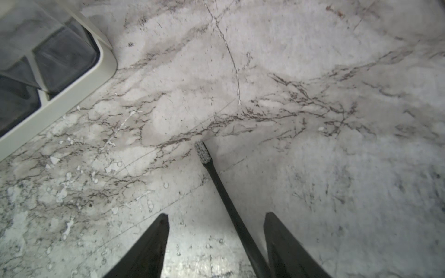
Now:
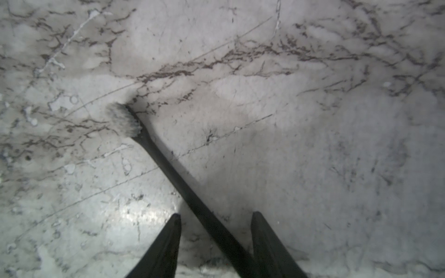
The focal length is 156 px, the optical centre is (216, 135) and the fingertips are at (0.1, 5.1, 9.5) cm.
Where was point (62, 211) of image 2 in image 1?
[108, 243]
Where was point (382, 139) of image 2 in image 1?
[328, 167]
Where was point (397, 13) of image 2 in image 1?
[316, 84]
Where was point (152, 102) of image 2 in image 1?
[166, 160]
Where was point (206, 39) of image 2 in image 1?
[196, 117]
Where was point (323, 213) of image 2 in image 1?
[295, 232]
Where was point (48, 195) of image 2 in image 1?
[100, 231]
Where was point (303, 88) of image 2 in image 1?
[262, 139]
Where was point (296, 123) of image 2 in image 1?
[261, 163]
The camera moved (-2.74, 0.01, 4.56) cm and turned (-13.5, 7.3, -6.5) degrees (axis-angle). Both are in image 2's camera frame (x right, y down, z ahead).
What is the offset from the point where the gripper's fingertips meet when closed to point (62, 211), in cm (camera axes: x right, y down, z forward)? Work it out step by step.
In image 1: (108, 243)
Lens distortion: small, but non-square pixels can throw off triangulation
Depth by eye ≈ 9.8 cm
Right of the camera ≈ -9.7 cm
Down from the camera ≈ 4.5 cm
From the fingertips = (right, down, depth) − fingertips = (-9.7, 4.5, 9.8) − (0.1, 5.1, 9.5) = (-9.8, -0.6, 0.3) cm
Between the fingers? no
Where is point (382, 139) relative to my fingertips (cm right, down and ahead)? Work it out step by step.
In image 1: (328, 167)
Lens distortion: small
With the camera's turn undone = (328, 167) rotated by (13.5, -7.3, 6.5) degrees = (296, 139)
Disparity in x = 296 − 382 = -86 px
Pixels from centre = 296 − 216 = 80 px
Depth = (focal length × move right − pixels from centre × move ahead) / disparity = (156 × (-2.74) − 80 × 4.56) / (-86) = (-427.44 − 364.8) / (-86) = -792.24 / (-86) = 9.2 cm
Right of the camera = (x − centre x) × depth / focal length = (382 − 216) × 9.2 / 156 = 9.8 cm
Down from the camera = (y − centre y) × depth / focal length = (139 − 135) × 9.2 / 156 = 0.2 cm
From the fingertips = (right, down, depth) − fingertips = (9.8, 0.2, 9.2) − (0.1, 5.1, 9.5) = (9.7, -4.9, -0.3) cm
Between the fingers? no
